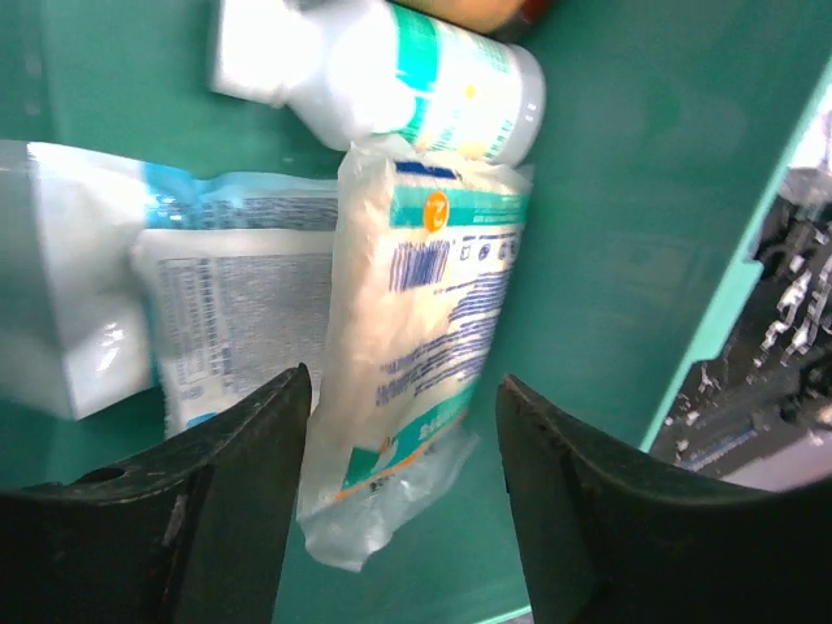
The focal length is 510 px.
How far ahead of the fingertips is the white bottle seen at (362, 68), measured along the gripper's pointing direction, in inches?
2.3 in.
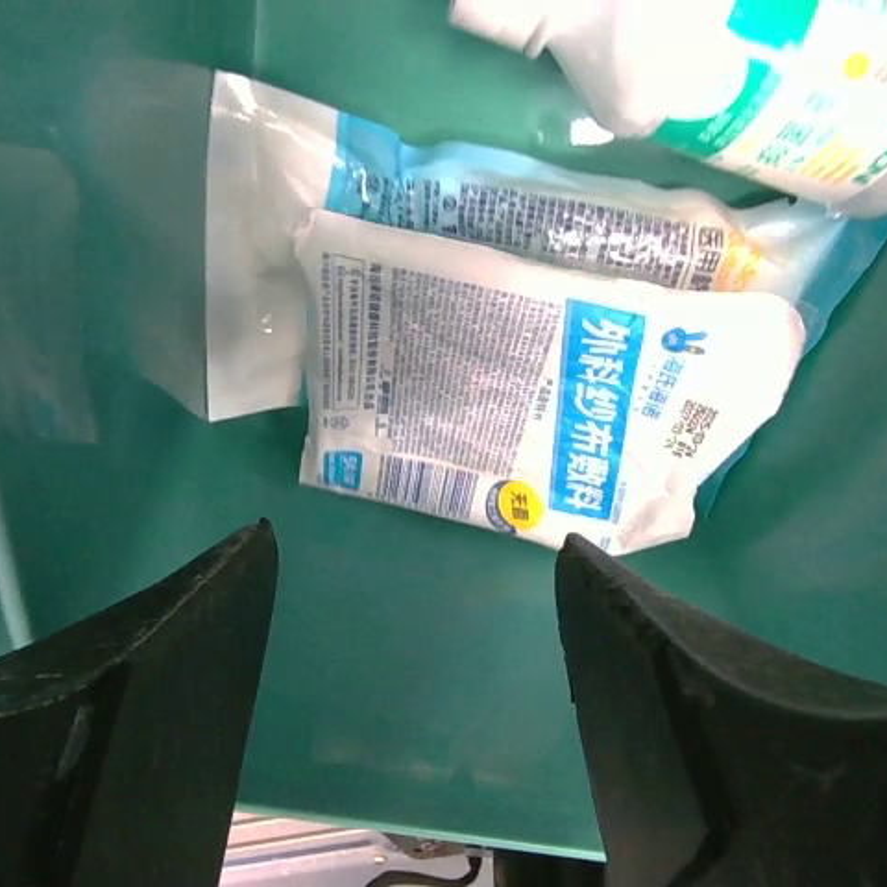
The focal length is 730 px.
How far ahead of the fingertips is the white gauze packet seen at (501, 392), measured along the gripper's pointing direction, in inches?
1.6 in.
